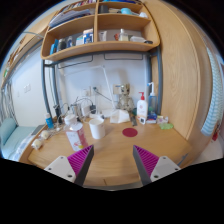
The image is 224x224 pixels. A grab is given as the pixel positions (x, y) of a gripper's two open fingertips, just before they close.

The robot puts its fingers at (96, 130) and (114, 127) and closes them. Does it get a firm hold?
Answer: No

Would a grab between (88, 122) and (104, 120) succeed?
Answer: No

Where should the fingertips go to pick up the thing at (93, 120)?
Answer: [[88, 127], [105, 124]]

